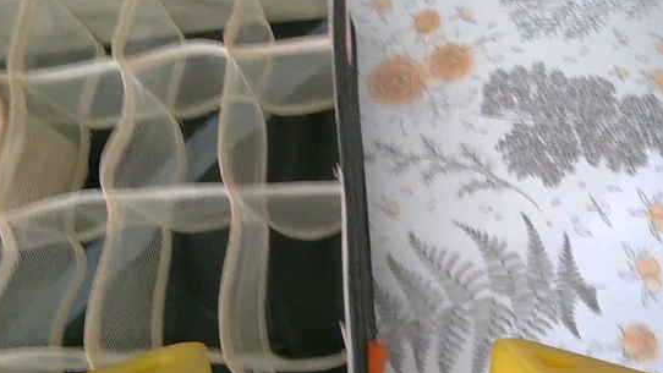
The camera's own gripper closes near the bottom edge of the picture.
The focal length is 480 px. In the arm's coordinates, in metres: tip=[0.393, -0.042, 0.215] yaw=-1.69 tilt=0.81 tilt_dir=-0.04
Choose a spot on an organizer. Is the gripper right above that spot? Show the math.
Organizer: at (176, 193)
Going straight down, the gripper lands at: (371, 365)
Gap right in the image ≈ -0.098 m
Gap up in the image ≈ 0.083 m
Image right, in the arm's axes = (cos(yaw), sin(yaw)) = (cos(-1.69), sin(-1.69)) = (-0.119, -0.993)
Image up, in the arm's axes = (-sin(yaw), cos(yaw)) = (0.993, -0.119)
Move = gap right × image right + gap up × image up = -0.098 × (-0.119, -0.993) + 0.083 × (0.993, -0.119) = (0.094, 0.087) m
Target = tip + move = (0.393, -0.042) + (0.094, 0.087) = (0.487, 0.045) m
Length of the move = √(0.094² + 0.087²) = 0.128 m
Lined up (within 0.02 m)? 0.128 ≥ 0.02, so no
